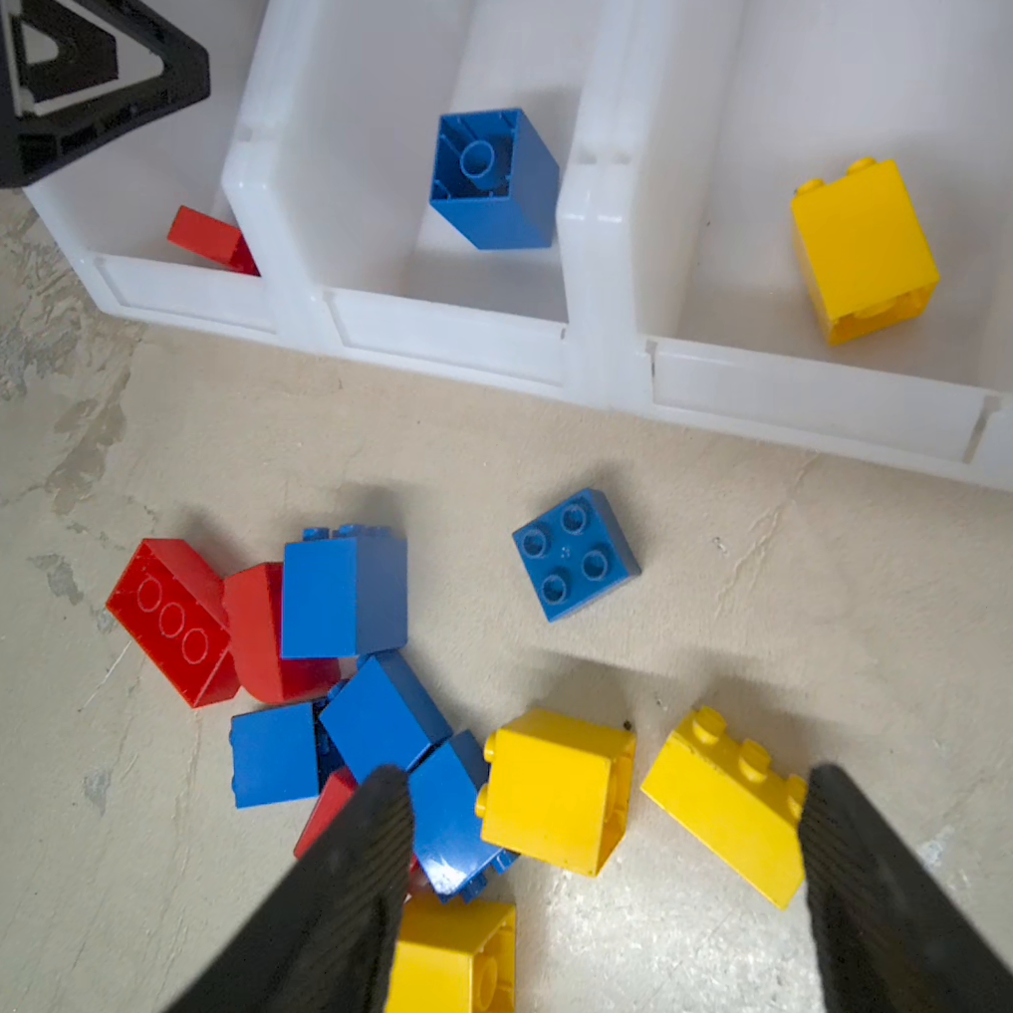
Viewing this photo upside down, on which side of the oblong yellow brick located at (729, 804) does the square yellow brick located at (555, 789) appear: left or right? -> right
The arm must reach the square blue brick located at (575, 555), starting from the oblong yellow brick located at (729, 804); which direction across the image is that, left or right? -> left
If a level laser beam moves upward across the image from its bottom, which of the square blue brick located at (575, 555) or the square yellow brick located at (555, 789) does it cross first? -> the square yellow brick
